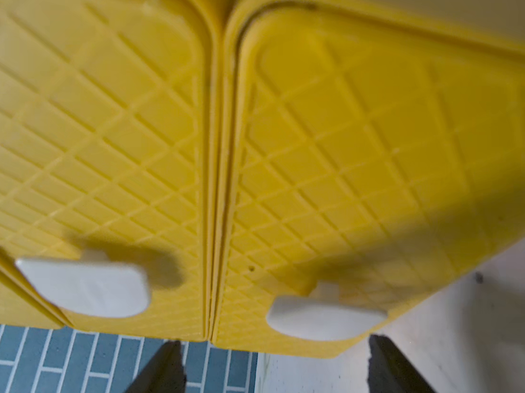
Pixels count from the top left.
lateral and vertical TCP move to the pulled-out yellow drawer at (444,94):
Right 2.5 centimeters; up 7.6 centimeters
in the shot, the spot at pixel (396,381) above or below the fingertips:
Below
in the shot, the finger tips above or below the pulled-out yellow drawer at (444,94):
Below
